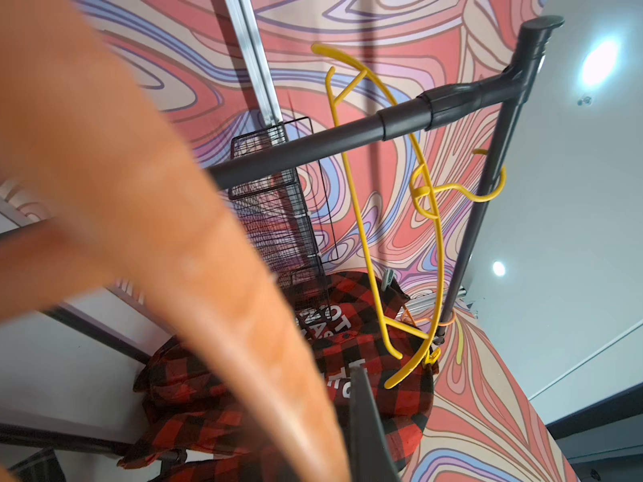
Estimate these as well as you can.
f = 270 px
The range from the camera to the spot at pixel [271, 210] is 603 mm.
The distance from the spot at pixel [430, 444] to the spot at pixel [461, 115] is 842 mm.
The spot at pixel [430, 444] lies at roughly 760 mm from the camera.
